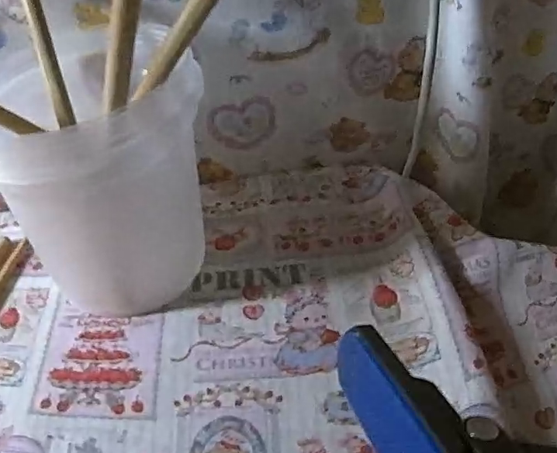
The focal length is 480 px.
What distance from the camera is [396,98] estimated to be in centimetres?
24.8

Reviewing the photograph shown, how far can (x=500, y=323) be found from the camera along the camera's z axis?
7.95 inches

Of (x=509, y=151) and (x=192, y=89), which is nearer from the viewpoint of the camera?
(x=192, y=89)

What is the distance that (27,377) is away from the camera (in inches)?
6.95

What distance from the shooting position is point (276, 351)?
190mm

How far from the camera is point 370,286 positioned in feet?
0.702

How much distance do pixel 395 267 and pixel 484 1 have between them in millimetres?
138

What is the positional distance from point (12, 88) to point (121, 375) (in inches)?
5.47

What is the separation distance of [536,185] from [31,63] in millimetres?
332

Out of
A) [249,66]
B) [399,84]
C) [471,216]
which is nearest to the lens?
[249,66]

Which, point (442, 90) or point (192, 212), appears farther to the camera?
point (442, 90)

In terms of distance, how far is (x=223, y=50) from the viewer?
0.212 meters

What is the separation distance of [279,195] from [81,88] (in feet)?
0.387

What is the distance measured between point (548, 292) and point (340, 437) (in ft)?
0.415

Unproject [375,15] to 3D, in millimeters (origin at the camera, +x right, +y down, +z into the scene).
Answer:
(51, -99, 212)

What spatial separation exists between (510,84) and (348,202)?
0.127 meters

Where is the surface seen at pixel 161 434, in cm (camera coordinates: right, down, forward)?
(-4.0, 7.9, 16.3)

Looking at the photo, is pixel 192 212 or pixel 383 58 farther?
pixel 383 58

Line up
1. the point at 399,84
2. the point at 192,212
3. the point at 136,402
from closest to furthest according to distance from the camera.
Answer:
the point at 136,402, the point at 192,212, the point at 399,84

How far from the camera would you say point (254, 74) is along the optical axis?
0.738 ft

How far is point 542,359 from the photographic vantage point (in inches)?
7.47

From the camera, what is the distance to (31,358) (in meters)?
0.184

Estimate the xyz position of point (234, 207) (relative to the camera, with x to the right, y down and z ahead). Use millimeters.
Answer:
(-23, -10, 253)
